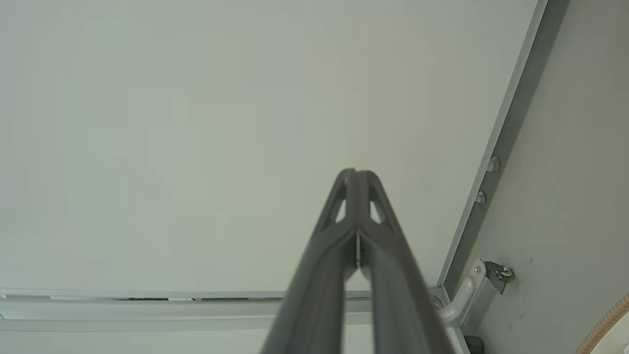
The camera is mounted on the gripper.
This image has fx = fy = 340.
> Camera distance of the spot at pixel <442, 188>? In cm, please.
75.6 cm
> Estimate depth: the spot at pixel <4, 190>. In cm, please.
71.8 cm
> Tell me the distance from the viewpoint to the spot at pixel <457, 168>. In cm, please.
72.6 cm
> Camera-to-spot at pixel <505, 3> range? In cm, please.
53.5 cm
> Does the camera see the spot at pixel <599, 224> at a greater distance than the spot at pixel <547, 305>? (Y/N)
N
